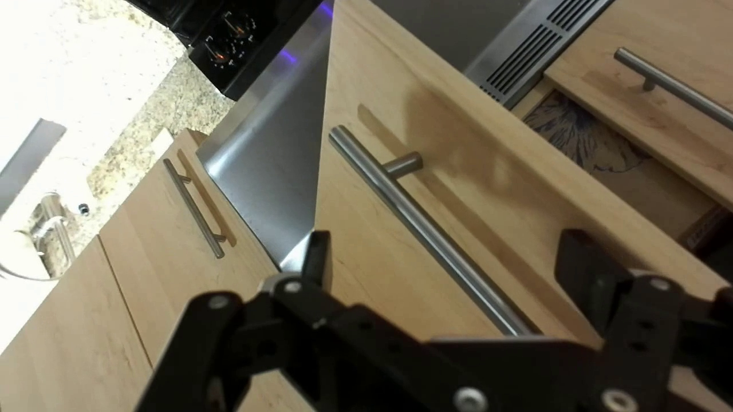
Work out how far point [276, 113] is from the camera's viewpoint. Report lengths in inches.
16.5 inches

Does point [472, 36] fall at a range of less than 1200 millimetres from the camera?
yes

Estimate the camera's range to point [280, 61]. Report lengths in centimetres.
41.5 centimetres

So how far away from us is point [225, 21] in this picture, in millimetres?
959 millimetres

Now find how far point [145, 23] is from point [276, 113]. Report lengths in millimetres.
900 millimetres

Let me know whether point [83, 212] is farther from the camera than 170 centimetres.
no

